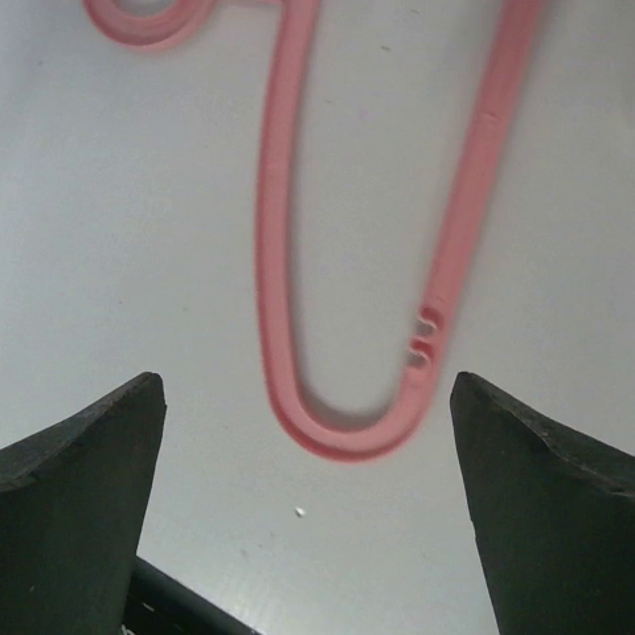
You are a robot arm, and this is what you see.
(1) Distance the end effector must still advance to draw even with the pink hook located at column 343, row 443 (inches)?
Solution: around 1.7 inches
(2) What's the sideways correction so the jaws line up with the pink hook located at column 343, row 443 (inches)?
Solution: right: 0.6 inches
